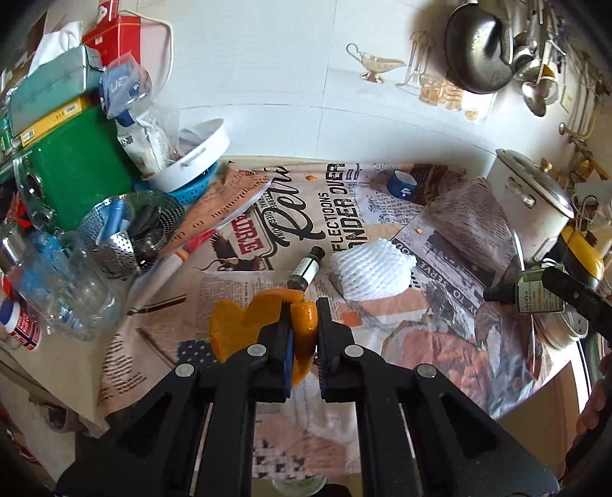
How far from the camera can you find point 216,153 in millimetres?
360

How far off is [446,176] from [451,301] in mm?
364

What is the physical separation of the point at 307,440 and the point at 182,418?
21.2 cm

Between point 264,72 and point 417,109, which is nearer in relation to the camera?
point 264,72

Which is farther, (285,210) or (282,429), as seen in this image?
(285,210)

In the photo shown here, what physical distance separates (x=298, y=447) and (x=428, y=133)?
624 mm

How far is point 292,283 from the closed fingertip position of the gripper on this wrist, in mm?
176

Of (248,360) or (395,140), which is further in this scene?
(395,140)

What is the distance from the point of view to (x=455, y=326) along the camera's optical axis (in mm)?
290

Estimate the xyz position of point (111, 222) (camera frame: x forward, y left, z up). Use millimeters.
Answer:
(261, 290, 35)

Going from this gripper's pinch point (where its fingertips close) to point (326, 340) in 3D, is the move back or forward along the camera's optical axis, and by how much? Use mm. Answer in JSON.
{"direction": "back", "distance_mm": 50}

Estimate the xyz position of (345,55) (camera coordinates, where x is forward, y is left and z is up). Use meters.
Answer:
(0.339, -0.076, 0.369)

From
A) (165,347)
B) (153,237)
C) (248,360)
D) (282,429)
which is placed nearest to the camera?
(248,360)

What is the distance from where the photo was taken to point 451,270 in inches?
14.54

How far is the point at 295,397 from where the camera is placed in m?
0.217

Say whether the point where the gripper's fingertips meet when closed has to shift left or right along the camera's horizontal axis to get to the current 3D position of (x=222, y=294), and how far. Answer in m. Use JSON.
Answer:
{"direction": "left", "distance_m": 0.111}

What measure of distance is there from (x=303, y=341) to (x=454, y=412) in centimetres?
6.7

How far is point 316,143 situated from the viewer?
482mm

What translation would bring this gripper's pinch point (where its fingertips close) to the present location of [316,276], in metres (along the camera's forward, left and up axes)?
(0.205, -0.014, -0.009)

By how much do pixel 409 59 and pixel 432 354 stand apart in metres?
0.534

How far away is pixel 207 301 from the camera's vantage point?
287mm

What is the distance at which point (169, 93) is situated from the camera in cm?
35.8

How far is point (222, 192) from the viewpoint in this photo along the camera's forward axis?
437 mm

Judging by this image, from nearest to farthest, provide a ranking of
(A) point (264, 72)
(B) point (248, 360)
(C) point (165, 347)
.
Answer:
(B) point (248, 360)
(C) point (165, 347)
(A) point (264, 72)

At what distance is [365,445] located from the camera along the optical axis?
0.127 feet

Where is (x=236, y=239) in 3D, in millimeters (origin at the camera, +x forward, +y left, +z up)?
(369, 112, 11)

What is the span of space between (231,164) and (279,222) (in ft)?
0.629
